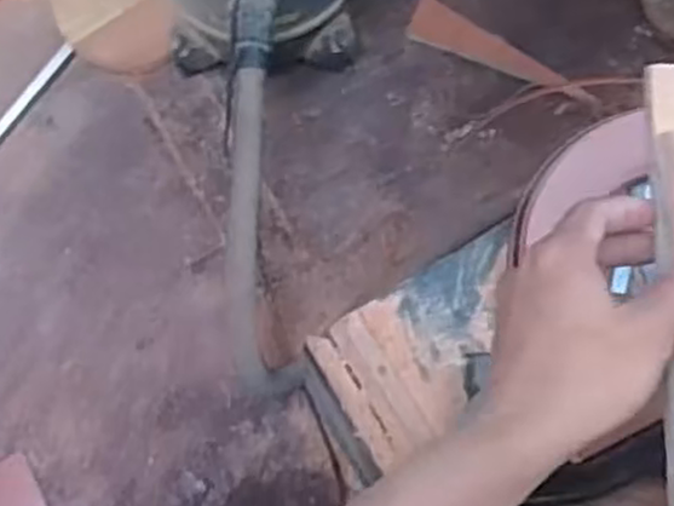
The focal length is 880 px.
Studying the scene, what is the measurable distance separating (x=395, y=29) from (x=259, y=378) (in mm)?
667

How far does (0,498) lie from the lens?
1239 mm

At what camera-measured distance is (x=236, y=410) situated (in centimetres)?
128.2

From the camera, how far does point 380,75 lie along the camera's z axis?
142.6 cm

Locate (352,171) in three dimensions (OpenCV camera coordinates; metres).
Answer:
(0.023, -0.132, 1.374)

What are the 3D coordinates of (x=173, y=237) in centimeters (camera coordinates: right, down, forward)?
(-25.2, -2.6, 133.4)

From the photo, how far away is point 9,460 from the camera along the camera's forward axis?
125.4 cm

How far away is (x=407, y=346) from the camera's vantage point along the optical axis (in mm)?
763

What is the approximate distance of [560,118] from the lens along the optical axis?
4.532ft

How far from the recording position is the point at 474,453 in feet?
1.20

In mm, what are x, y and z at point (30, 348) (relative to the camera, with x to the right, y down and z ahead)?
(-456, 138, 1300)

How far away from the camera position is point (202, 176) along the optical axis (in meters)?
1.35

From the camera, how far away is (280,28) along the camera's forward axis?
3.835 feet

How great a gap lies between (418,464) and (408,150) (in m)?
1.06
